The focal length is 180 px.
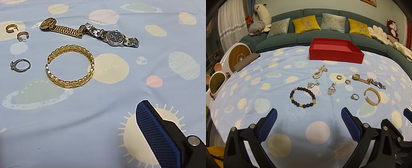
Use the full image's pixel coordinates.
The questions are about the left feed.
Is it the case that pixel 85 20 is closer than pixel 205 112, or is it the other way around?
pixel 205 112

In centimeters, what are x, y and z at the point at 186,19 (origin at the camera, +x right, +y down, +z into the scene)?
(15.4, -10.3, 29.0)

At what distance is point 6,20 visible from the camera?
256mm

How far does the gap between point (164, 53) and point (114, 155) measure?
14.6cm

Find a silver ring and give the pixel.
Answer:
(21, 65)

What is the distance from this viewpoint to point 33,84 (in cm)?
18.9

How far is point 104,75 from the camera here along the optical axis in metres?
0.21

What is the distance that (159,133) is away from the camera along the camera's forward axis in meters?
0.09

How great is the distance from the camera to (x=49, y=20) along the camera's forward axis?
24.4 cm

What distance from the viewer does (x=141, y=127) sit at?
119mm

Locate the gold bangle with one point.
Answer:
(70, 67)

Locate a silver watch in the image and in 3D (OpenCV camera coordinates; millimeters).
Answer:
(112, 35), at (13, -64, 240)

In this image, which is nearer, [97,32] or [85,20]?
[97,32]

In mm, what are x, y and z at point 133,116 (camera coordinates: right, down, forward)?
(30, 33, 178)

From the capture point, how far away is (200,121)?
17.8 cm

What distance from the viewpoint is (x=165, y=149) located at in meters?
0.09

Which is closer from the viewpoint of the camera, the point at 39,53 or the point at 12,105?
the point at 12,105

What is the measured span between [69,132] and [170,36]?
198 mm

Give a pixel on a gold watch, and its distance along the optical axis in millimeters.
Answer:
(61, 27), 248 millimeters

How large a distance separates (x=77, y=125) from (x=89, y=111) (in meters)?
0.02
